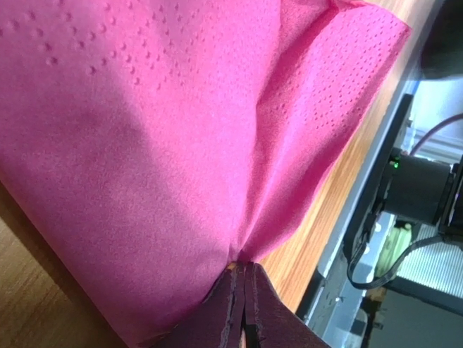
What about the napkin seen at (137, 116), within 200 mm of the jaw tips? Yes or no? yes
